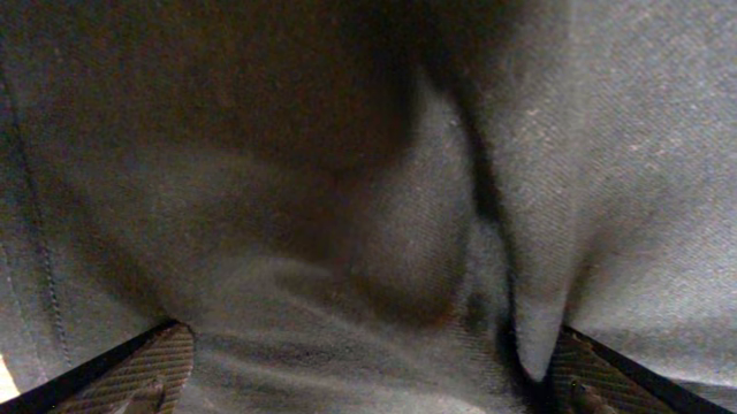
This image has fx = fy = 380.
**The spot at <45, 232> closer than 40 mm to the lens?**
No

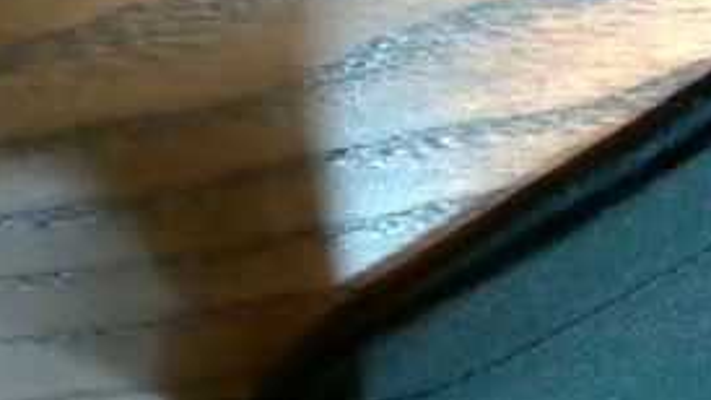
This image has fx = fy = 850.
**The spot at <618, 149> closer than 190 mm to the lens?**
Yes

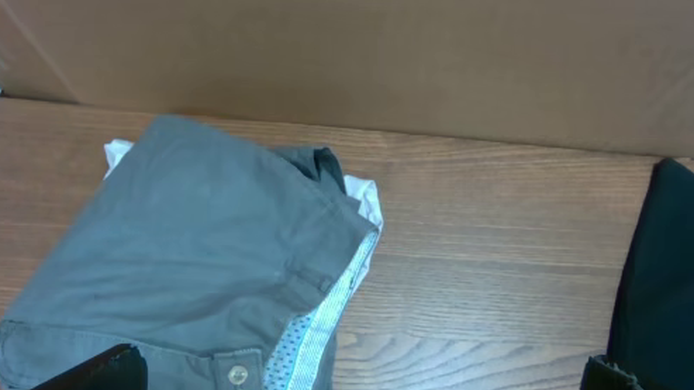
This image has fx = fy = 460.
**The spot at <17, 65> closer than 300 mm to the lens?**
No

